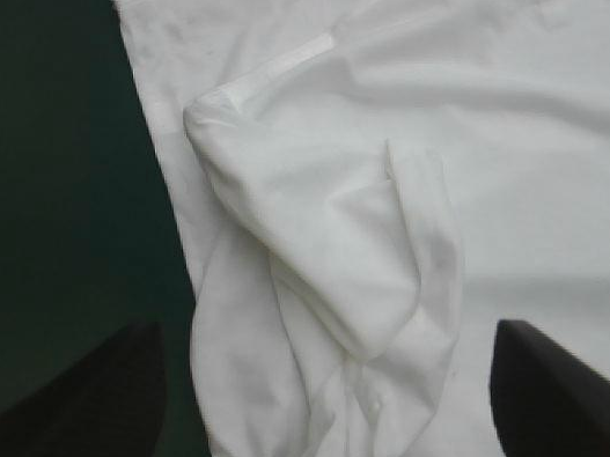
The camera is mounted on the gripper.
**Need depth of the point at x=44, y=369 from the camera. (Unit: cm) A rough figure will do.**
33 centimetres

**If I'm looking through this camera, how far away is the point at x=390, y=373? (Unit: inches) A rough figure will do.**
13 inches

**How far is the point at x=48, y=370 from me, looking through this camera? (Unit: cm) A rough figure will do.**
33 centimetres

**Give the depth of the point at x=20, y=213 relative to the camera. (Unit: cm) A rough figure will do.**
34 centimetres

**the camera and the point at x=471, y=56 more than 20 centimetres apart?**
yes

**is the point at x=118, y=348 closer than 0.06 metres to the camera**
no

